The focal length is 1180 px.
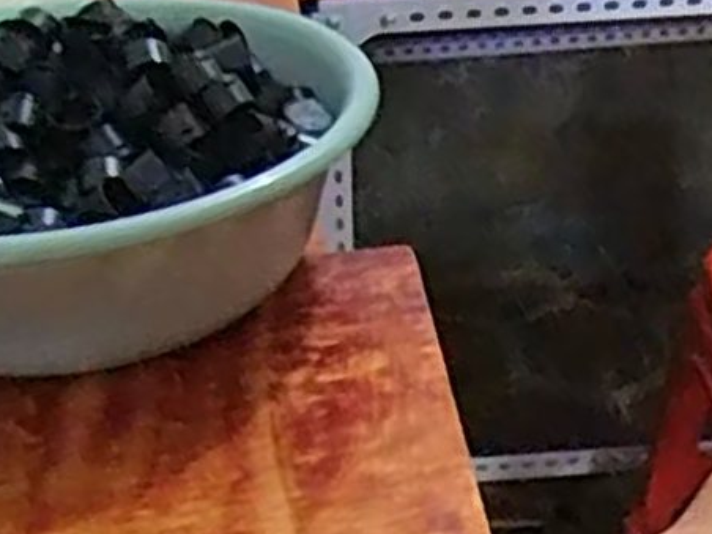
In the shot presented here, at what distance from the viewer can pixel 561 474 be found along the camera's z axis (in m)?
1.303

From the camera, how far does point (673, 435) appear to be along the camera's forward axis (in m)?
1.229

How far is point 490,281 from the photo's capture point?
5.837 ft

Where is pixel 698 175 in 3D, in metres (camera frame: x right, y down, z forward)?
(0.530, -0.142, 1.847)

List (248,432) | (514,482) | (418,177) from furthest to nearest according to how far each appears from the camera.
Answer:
(418,177)
(514,482)
(248,432)

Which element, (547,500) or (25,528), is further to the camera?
(547,500)

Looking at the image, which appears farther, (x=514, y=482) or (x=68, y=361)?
(x=514, y=482)

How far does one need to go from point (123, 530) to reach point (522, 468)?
897mm

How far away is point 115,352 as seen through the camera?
19.72 inches

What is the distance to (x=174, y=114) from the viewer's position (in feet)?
1.712

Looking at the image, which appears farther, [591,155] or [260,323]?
[591,155]

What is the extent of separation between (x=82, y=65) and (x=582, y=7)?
2.021ft

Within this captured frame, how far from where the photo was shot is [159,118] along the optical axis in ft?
1.704

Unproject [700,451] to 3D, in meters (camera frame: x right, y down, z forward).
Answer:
(0.353, 0.189, 1.226)

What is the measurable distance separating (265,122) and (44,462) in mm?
181

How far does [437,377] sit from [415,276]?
0.086 metres

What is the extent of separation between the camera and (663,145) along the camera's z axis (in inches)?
71.42

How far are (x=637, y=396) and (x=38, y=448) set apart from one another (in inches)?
52.18

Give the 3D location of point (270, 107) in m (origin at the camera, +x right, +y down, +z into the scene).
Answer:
(-0.042, -0.077, 0.568)

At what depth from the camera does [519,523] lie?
1326 mm

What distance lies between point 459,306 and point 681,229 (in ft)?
1.315

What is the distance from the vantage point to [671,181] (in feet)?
6.041

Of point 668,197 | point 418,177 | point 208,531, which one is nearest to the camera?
point 208,531
